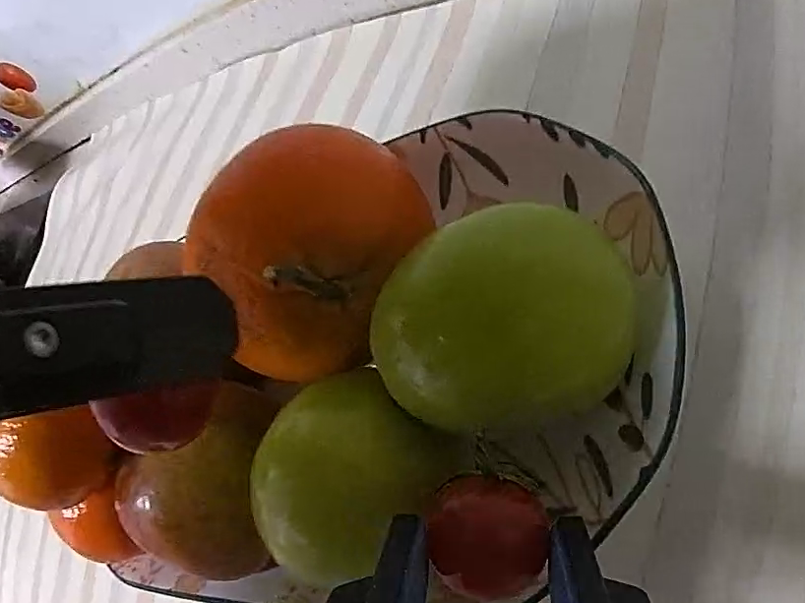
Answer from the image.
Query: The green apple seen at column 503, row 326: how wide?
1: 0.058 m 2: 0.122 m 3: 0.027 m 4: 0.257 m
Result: 1
